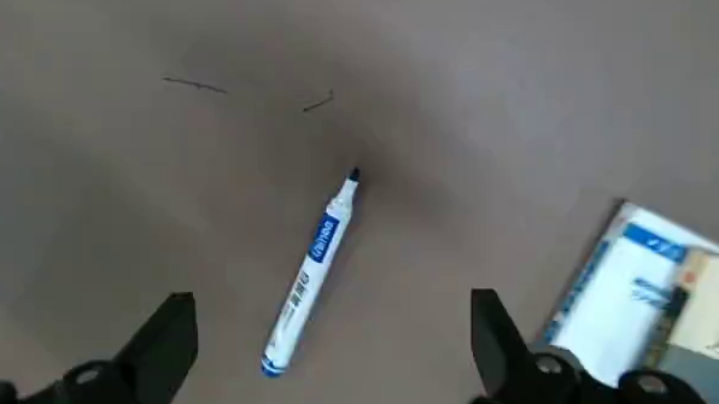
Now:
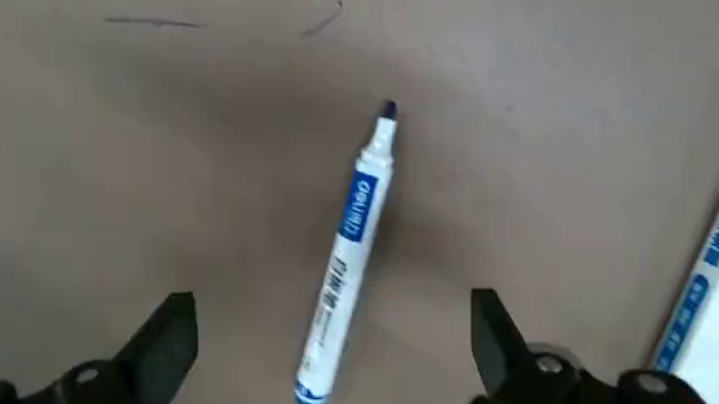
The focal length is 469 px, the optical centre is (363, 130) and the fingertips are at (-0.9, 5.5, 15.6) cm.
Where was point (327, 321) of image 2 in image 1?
[291, 315]
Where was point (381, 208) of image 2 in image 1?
[340, 240]
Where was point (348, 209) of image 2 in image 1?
[315, 239]
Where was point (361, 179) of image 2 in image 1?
[327, 219]
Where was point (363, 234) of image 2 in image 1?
[324, 258]
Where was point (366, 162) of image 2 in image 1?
[332, 208]
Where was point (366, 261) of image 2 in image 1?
[324, 276]
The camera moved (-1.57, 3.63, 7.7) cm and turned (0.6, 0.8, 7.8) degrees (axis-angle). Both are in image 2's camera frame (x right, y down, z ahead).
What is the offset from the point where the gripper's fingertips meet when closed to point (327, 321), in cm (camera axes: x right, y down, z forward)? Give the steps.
Same point in image 1: (291, 315)
Lens distortion: small
Corrected for the turn = (291, 315) rotated by (-0.6, -0.8, -7.8) degrees = (310, 330)
Shift in x = 310 − 327 = -17 px
Pixels from centre = 310 − 363 = -53 px
Depth = (focal length × move right − pixels from centre × move ahead) / shift = (469 × (-1.57) − (-53) × 7.7) / (-17) = (-736.33 − (-408.1)) / (-17) = -328.23 / (-17) = 19.3 cm
Right of the camera = (x − centre x) × depth / focal length = (327 − 363) × 19.3 / 469 = -1.5 cm
Down from the camera = (y − centre y) × depth / focal length = (321 − 130) × 19.3 / 469 = 7.9 cm
Offset = (right, down, depth) − fingertips = (-1.5, 7.9, 19.3) − (-0.9, 5.5, 15.6) = (-0.6, 2.4, 3.7) cm
Would the fingertips close on that exact spot? no
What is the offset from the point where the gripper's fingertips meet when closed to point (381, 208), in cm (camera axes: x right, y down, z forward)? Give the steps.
Same point in image 1: (340, 240)
Lens distortion: small
Corrected for the turn = (340, 240) rotated by (-0.6, -0.8, -7.8) degrees = (349, 248)
Shift in y = 248 − 208 = 40 px
Pixels from centre = 248 − 130 = 118 px
Depth = (focal length × move down − pixels from centre × move ahead) / shift = (469 × 3.63 − 118 × 7.7) / 40 = (1702.47 − 908.6) / 40 = 793.87 / 40 = 19.8 cm
Right of the camera = (x − centre x) × depth / focal length = (381 − 363) × 19.8 / 469 = 0.8 cm
Down from the camera = (y − centre y) × depth / focal length = (208 − 130) × 19.8 / 469 = 3.3 cm
Offset = (right, down, depth) − fingertips = (0.8, 3.3, 19.8) − (-0.9, 5.5, 15.6) = (1.7, -2.2, 4.2) cm
Would the fingertips close on that exact spot? no
